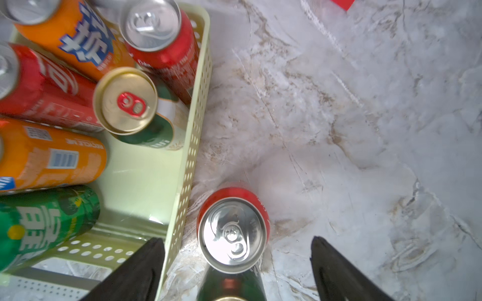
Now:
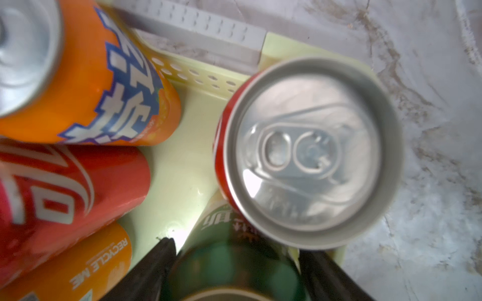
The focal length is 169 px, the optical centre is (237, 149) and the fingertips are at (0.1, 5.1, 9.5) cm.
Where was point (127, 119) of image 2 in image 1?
[92, 44]
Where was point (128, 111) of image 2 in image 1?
[92, 39]
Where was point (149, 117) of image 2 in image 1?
[107, 52]
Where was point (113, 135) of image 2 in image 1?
[86, 53]
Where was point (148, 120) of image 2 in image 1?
[106, 53]
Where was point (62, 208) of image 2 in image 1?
[61, 81]
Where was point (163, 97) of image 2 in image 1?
[116, 45]
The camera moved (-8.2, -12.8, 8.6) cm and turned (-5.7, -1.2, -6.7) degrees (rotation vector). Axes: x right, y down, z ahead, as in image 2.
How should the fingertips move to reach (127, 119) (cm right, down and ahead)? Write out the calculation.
Same point in image 1: (92, 44)
Lens distortion: small, but non-square pixels can throw off triangulation
Depth by eye ~ 9.0 cm
Right of the camera = (x - centre x) * depth / focal length = (127 - 237) * 9.0 / 169 = -5.9 cm
Down from the camera = (y - centre y) * depth / focal length = (119 - 149) * 9.0 / 169 = -1.6 cm
Offset = (right, down, depth) - fingertips = (-5.9, -1.6, 9.0) - (0.1, 5.1, 9.5) = (-6.0, -6.7, -0.5) cm
Between the fingers? no
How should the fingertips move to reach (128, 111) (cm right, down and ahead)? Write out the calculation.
Same point in image 1: (92, 39)
Lens distortion: small, but non-square pixels can throw off triangulation
Depth by eye ~ 8.7 cm
Right of the camera ~ -5.6 cm
Down from the camera ~ -1.8 cm
Offset = (right, down, depth) - fingertips = (-5.6, -1.8, 8.7) - (0.1, 5.1, 9.5) = (-5.7, -6.9, -0.8) cm
Between the fingers? no
